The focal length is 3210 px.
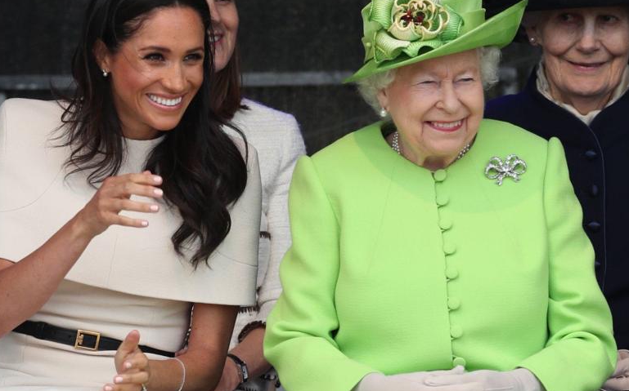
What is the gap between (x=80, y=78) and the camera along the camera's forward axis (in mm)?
9097

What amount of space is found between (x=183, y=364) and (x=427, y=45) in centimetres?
111

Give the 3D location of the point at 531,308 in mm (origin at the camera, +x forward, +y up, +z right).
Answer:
(8277, -291, 559)

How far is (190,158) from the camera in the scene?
29.5ft

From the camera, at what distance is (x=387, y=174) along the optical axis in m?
8.63

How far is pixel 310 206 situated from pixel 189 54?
23.9 inches

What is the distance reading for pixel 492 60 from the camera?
28.3 feet

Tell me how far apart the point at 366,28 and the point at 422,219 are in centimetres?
55

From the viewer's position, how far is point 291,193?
8789 millimetres

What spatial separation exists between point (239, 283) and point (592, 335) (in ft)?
3.78

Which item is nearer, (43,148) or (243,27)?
(43,148)

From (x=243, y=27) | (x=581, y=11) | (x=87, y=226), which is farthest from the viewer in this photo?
(x=243, y=27)

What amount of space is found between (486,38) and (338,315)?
826mm

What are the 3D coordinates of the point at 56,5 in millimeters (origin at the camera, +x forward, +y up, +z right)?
(12064, 718, -970)

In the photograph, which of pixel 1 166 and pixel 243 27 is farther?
pixel 243 27

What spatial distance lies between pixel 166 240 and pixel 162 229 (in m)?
0.04

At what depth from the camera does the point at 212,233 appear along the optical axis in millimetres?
8881

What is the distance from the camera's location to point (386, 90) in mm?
8673

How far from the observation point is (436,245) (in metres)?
8.39

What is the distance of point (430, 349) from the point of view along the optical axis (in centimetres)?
823

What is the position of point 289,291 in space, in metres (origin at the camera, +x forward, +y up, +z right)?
(8.44, -0.25, -0.07)

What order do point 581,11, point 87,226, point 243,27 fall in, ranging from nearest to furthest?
point 87,226
point 581,11
point 243,27
